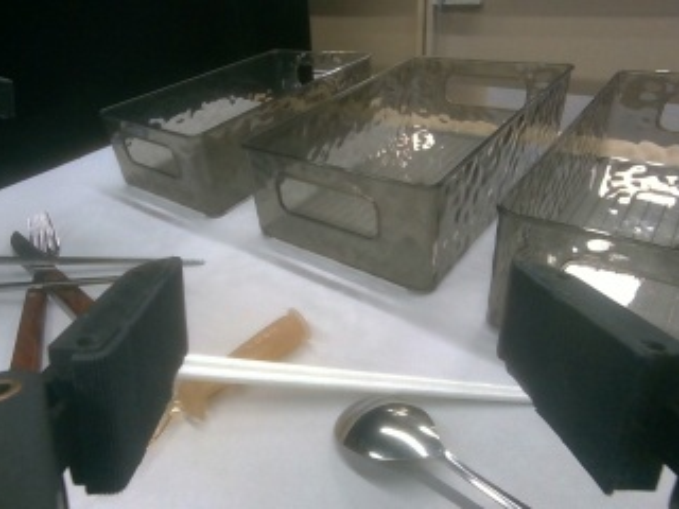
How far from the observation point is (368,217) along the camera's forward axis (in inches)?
14.28

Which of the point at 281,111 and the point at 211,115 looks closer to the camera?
the point at 281,111

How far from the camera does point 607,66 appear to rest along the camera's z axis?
32.83 inches

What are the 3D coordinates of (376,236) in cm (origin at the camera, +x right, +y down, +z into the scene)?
(2.2, -1.1, 29.2)

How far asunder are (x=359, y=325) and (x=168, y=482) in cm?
13.2

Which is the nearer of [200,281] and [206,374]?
[206,374]

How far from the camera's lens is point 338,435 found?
215 mm

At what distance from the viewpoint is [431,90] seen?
0.494 m

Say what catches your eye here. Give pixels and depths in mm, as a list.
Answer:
- white chopsticks (446, 389): 236 mm
- metal spoon (393, 433): 209 mm

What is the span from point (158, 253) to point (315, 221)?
0.134m

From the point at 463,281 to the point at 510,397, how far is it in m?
0.091

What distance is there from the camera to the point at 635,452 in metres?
0.064

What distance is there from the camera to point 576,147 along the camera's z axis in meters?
0.325

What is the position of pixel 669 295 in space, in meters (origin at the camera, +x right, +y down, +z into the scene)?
(0.179, 0.022, 0.266)

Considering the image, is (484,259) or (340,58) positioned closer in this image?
(484,259)

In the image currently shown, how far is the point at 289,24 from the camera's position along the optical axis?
1257 mm

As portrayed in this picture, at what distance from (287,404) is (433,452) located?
75mm

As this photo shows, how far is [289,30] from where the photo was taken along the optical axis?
4.195 feet
